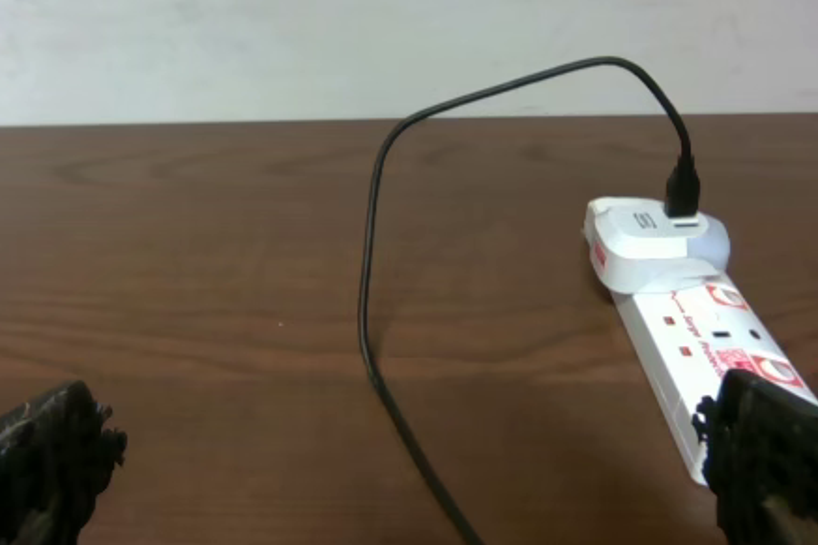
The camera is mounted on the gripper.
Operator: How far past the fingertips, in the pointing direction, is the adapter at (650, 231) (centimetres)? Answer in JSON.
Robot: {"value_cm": 22.3}
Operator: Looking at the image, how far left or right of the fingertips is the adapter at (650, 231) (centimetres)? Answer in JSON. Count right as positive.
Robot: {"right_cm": 13.8}
